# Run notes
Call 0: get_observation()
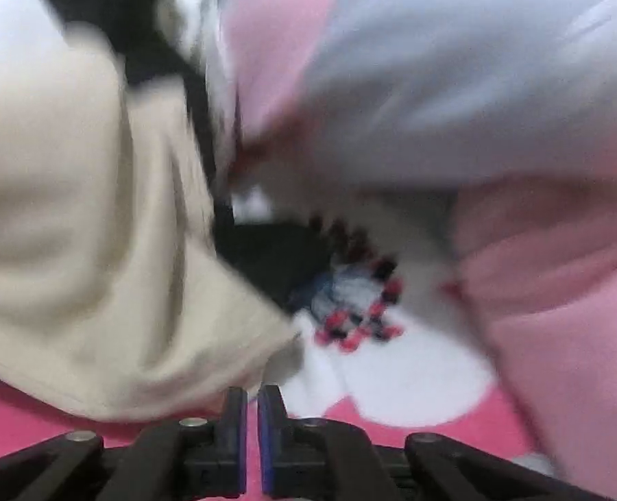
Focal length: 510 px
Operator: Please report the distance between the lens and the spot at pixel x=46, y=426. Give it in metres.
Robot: 0.168 metres
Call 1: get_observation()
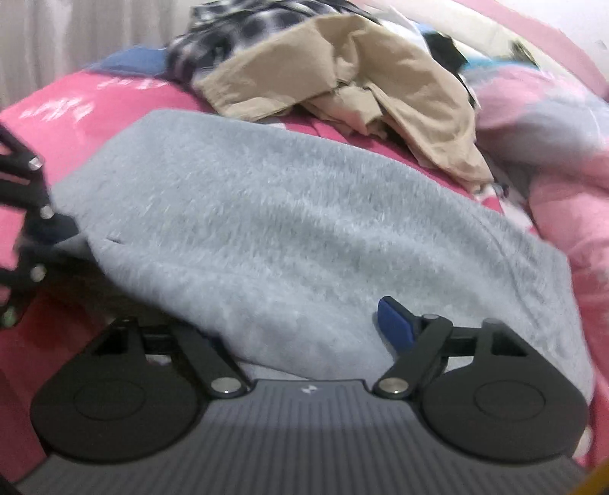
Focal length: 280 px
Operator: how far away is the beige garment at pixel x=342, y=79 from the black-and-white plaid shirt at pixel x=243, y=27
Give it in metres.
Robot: 0.178 metres
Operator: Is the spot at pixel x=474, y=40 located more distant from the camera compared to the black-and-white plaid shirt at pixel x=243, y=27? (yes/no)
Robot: yes
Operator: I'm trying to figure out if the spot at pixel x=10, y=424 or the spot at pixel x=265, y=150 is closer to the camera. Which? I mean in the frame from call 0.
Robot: the spot at pixel x=10, y=424
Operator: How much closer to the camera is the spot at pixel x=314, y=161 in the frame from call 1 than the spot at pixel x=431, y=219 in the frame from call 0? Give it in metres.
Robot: 0.082 metres
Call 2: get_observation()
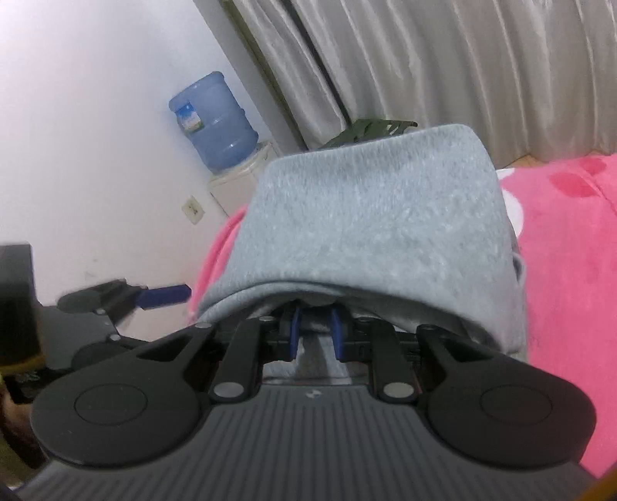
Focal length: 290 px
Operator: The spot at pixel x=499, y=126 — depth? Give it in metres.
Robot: 0.864 metres
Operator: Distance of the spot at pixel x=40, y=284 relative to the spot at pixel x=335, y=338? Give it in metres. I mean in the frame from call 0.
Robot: 0.123 metres
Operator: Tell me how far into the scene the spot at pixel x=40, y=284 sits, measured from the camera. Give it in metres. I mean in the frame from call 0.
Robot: 0.185 metres
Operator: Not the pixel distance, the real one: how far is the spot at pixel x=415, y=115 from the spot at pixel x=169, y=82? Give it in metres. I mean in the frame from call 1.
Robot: 0.355 metres
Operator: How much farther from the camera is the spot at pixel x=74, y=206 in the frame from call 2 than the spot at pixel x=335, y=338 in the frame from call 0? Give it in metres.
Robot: 0.432 metres
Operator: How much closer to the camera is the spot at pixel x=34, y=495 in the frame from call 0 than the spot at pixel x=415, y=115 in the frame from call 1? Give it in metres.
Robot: 0.258 metres
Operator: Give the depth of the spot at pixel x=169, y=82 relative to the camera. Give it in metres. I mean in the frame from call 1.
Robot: 0.344 metres
